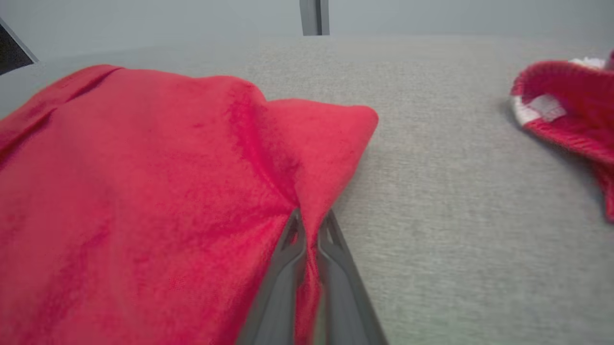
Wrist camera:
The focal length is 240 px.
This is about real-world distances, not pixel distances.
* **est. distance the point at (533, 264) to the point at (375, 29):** 609 mm
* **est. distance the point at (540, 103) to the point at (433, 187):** 103 mm
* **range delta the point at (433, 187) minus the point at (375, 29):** -421 mm
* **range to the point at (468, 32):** 506 mm
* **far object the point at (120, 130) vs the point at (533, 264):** The point at (120, 130)
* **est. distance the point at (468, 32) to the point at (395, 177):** 598 mm
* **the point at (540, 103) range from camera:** 145 mm
